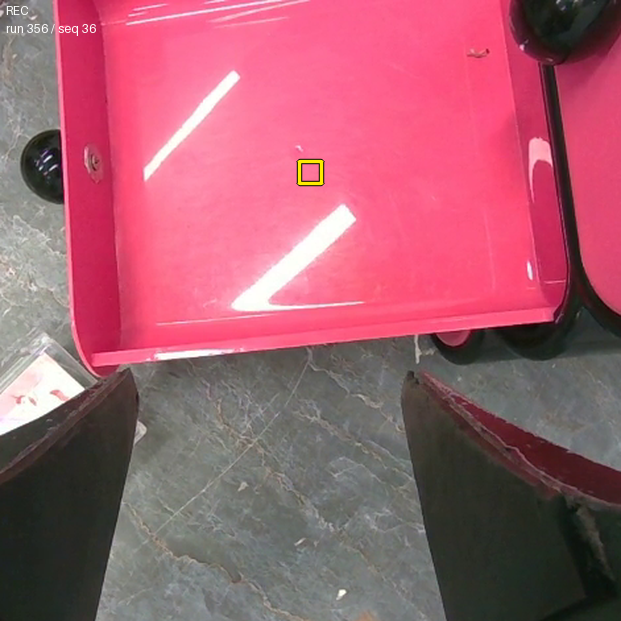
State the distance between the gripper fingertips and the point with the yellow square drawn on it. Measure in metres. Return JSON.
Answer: {"value_m": 0.125}
